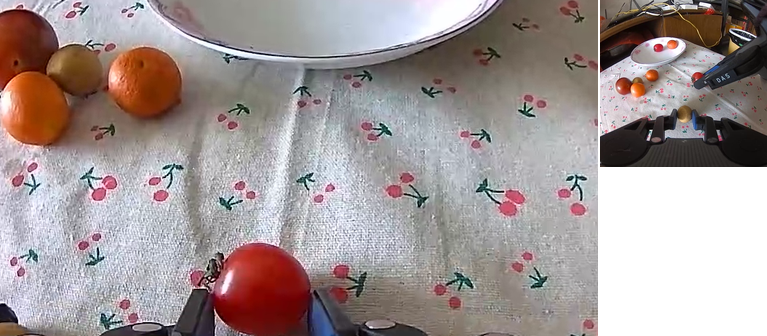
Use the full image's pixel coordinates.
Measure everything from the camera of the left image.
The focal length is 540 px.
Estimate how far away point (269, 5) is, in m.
0.254
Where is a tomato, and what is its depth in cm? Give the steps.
Position in the image: (260, 290)
Edge pixels: (241, 333), (272, 244)
Size in pixels = sqrt((272 - 241)**2 + (333 - 244)**2) = 94 px
Actual size ~ 2.6 cm
Distance from the camera = focal length * actual size / size in pixels = 540 * 2.6 / 94 = 14.9 cm
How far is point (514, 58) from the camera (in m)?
0.221
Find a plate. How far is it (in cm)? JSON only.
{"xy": [189, 2], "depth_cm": 25.2}
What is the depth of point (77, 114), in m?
0.239
